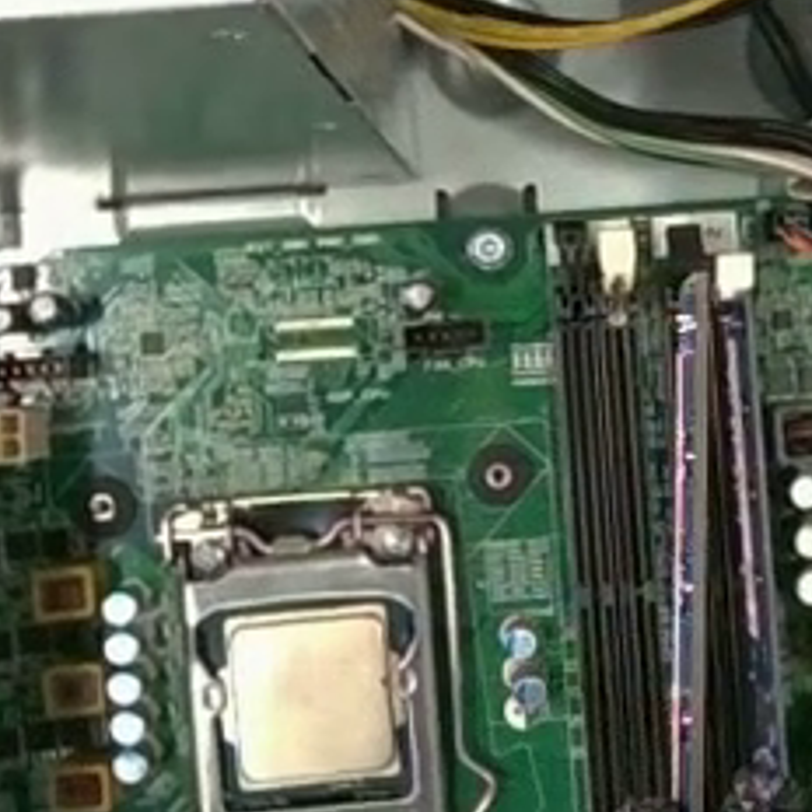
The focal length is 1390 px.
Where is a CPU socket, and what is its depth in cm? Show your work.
Pixel: (316, 596)
Endpoints: (195, 690), (454, 675)
Apparent span = √((454 - 195)² + (690 - 675)²) = 259 px
True span ≈ 4.8 cm
Distance from the camera = focal length × true span / apparent span = 1390 × 4.8 / 259 = 25.8 cm
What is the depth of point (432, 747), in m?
0.260
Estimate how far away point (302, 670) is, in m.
0.258
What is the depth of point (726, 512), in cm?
25.5
